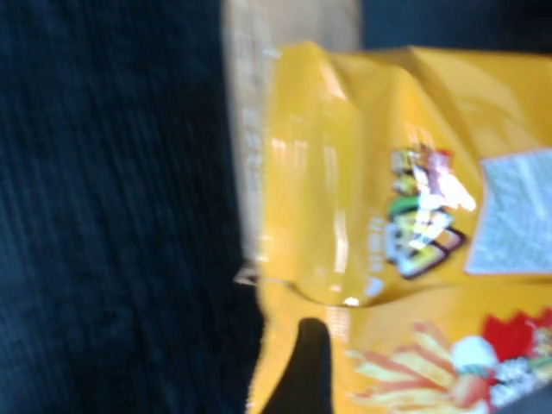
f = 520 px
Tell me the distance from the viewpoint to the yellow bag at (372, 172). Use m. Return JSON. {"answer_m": 0.176}
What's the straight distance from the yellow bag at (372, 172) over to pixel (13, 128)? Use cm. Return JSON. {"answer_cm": 13.6}
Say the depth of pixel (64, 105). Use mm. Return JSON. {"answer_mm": 206}
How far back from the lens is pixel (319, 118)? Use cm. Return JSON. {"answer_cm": 17.5}
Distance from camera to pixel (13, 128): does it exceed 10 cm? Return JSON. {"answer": true}
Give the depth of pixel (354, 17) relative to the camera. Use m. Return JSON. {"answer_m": 0.227}
